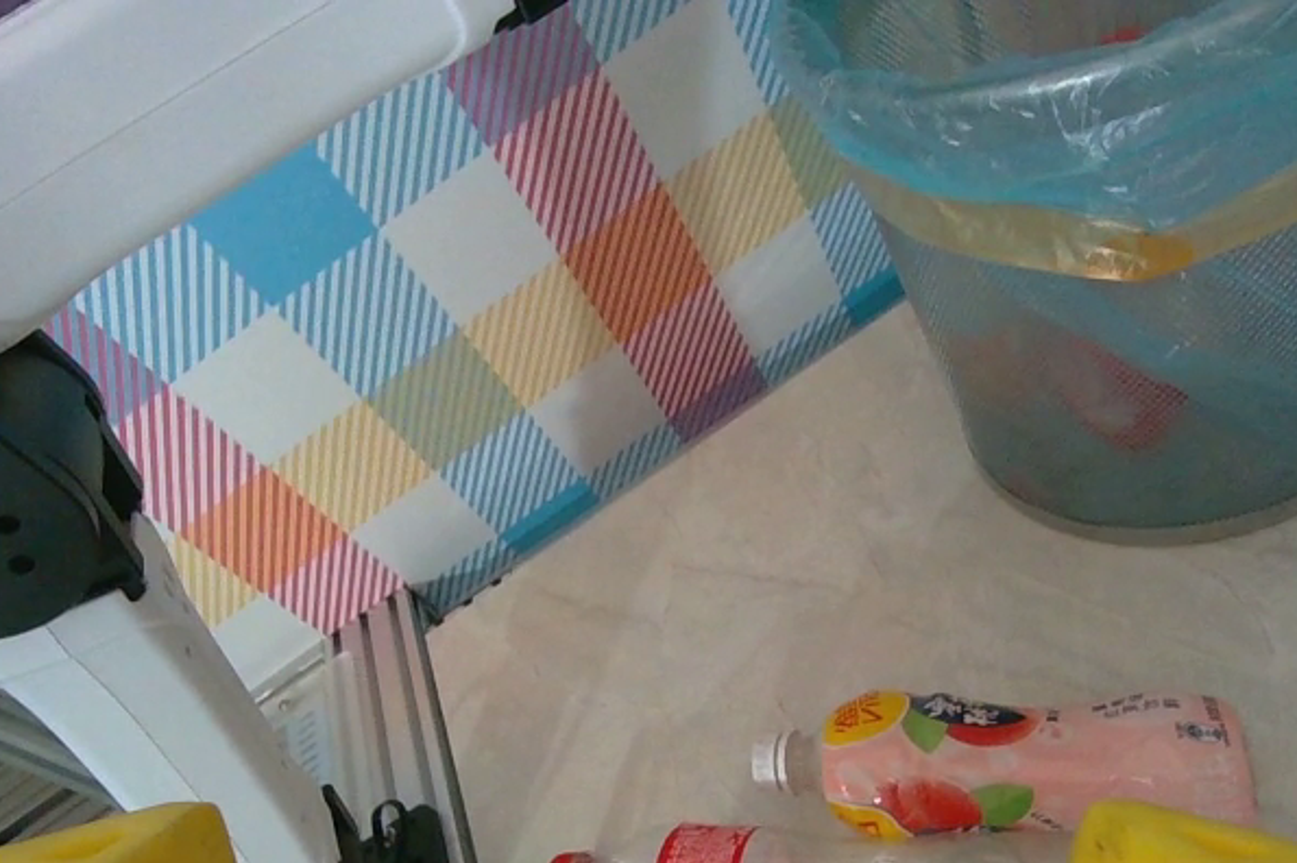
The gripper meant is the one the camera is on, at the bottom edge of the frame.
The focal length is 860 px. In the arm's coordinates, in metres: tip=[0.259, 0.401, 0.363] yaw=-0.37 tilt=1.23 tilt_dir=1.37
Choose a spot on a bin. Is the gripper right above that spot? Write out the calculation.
Bin: at (1130, 439)
Spot straight below the gripper: below the image
Gap right in the image ≈ 0.127 m
Gap up in the image ≈ 0.253 m
Image right, in the arm's axes = (cos(yaw), sin(yaw)) = (cos(-0.37), sin(-0.37)) = (0.932, -0.362)
Image up, in the arm's axes = (-sin(yaw), cos(yaw)) = (0.362, 0.932)
Move = gap right · image right + gap up · image up = 0.127 · (0.932, -0.362) + 0.253 · (0.362, 0.932) = (0.210, 0.190) m
Goal = tip + move = (0.259, 0.401) + (0.210, 0.190) = (0.469, 0.591) m
Distance to move = √(0.210² + 0.190²) = 0.283 m
Lined up (within 0.02 m)? 0.283 ≥ 0.02, so no
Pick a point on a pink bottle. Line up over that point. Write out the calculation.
Pink bottle: at (1019, 763)
Spot straight below the gripper: below the image
Gap right in the image ≈ 0.038 m
Gap up in the image ≈ 0.131 m
Image right, in the arm's axes = (cos(yaw), sin(yaw)) = (cos(-0.37), sin(-0.37)) = (0.932, -0.362)
Image up, in the arm's axes = (-sin(yaw), cos(yaw)) = (0.362, 0.932)
Move = gap right · image right + gap up · image up = 0.038 · (0.932, -0.362) + 0.131 · (0.362, 0.932) = (0.083, 0.108) m
Goal = tip + move = (0.259, 0.401) + (0.083, 0.108) = (0.342, 0.509) m
Distance to move = √(0.083² + 0.108²) = 0.136 m
Lined up before the move (within 0.02 m)? 0.136 ≥ 0.02, so no
